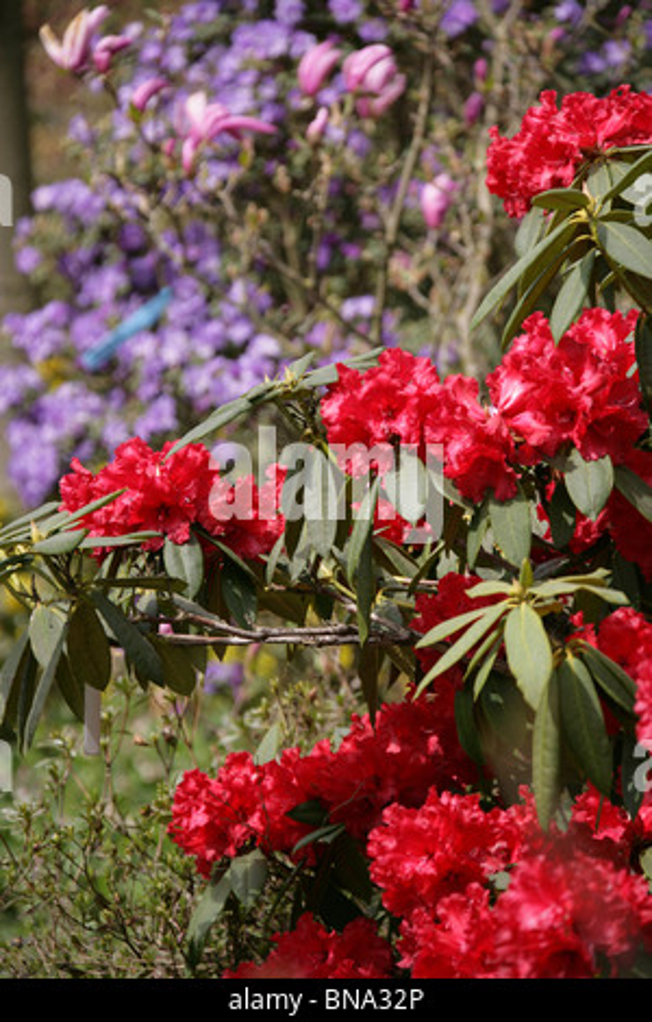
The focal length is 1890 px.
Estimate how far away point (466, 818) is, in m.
1.580
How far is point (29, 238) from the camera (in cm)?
382.0
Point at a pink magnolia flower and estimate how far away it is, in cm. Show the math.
Position in the image: (211, 125)
Opposite edges: (177, 129), (272, 125)
Size in the image = sqrt((272 - 177)**2 + (129 - 125)**2) = 95 px
Physical size ~ 13.4 cm
Distance from the camera = focal length * physical size / size in the image = 1890 * 13.4 / 95 = 266.6 cm
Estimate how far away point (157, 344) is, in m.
3.439
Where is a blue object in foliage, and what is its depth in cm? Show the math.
Position in the image: (127, 331)
Opposite edges: (83, 366), (170, 292)
Size in the image = sqrt((170 - 83)**2 + (366 - 292)**2) = 114 px
Physical size ~ 21.0 cm
Distance from the camera = focal length * physical size / size in the image = 1890 * 21.0 / 114 = 348.2 cm
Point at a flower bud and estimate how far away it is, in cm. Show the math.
Position in the image: (372, 79)
Opposite edges: (368, 46), (379, 116)
Size in the image = sqrt((379 - 368)**2 + (116 - 46)**2) = 71 px
Physical size ~ 10.2 cm
Distance from the camera = focal length * physical size / size in the image = 1890 * 10.2 / 71 = 271.5 cm
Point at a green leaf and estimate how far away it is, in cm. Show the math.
Position in the image: (546, 753)
Opposite edges: (544, 829), (555, 670)
Size in the image = sqrt((555 - 544)**2 + (829 - 670)**2) = 159 px
Physical size ~ 12.2 cm
Distance from the camera = focal length * physical size / size in the image = 1890 * 12.2 / 159 = 145.0 cm
